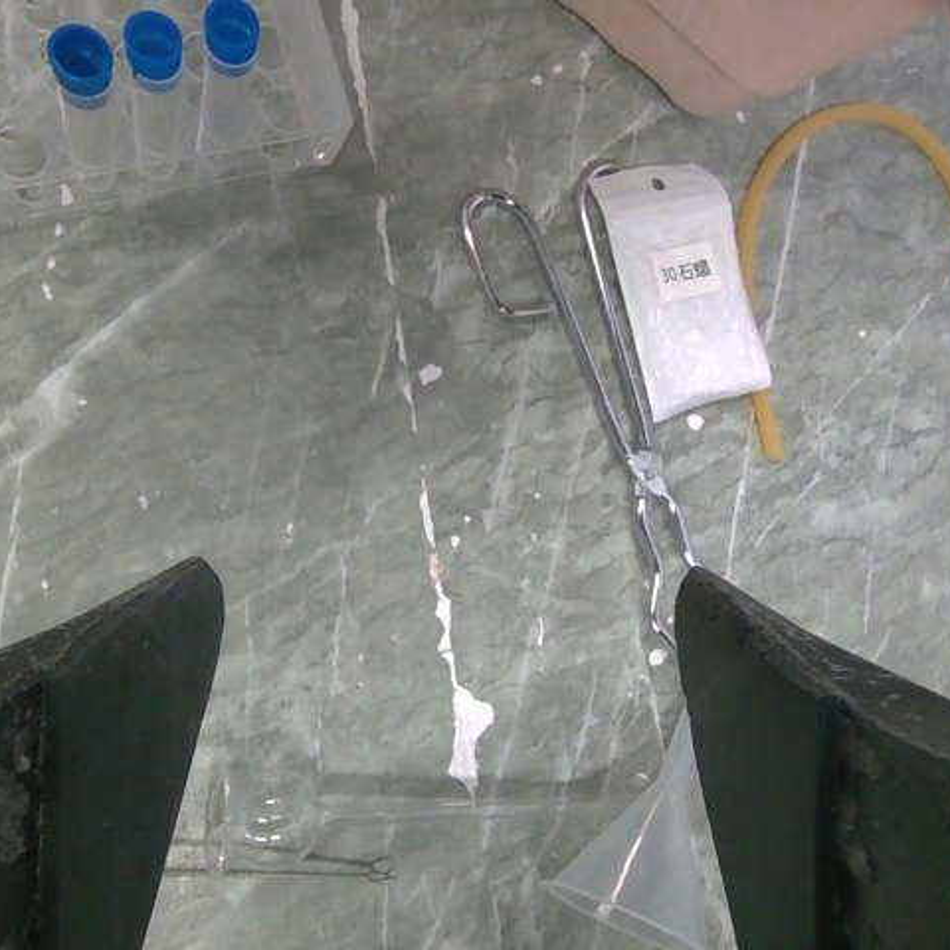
Q: Would the white packet near (665, 206) have to shift left in the image to move horizontally toward the blue cap near (234, 54)?
A: yes
Q: Making a two-panel strip of the blue cap near (234, 54) and the white packet near (665, 206) arranged as they are in the photo, which panel goes on the right, the white packet near (665, 206) or the blue cap near (234, 54)?
A: the white packet
Q: If the camera's near clipping plane were pushed steadily outward, which of the blue cap near (234, 54) or the white packet near (665, 206) would get clipped first?
A: the blue cap
